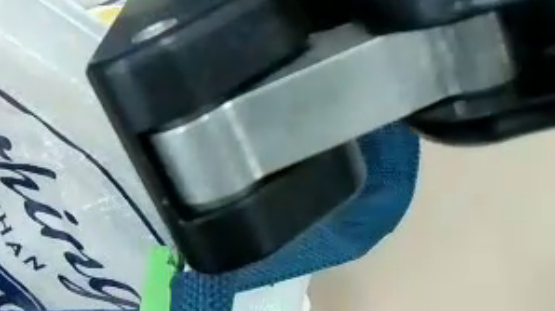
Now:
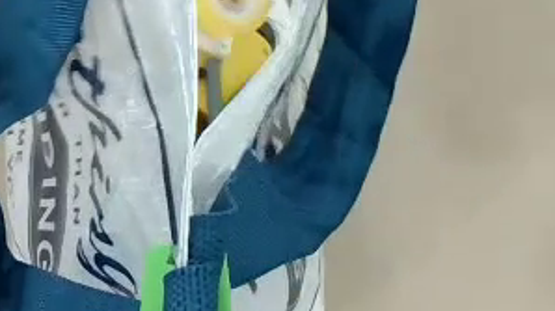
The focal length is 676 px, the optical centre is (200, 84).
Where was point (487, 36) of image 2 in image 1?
hidden
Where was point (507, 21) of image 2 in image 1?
hidden
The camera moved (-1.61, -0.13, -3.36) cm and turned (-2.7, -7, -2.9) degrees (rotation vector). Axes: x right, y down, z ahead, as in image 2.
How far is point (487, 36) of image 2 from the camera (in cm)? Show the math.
In image 1: hidden, so can't triangulate
Depth: about 44.7 cm
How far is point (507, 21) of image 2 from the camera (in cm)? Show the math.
In image 1: hidden, so can't triangulate
Depth: about 44.9 cm
